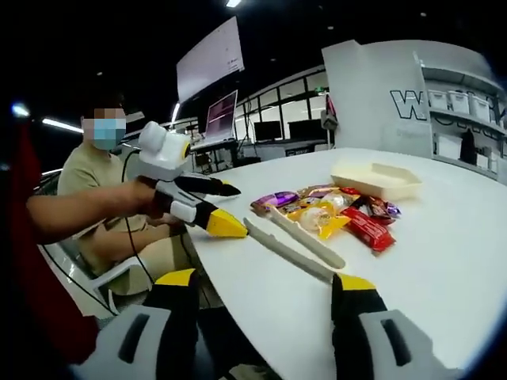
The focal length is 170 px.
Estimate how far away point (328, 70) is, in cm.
213.7
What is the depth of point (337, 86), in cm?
217.0
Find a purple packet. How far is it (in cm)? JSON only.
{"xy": [282, 198], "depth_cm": 27.0}
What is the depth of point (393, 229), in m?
0.166
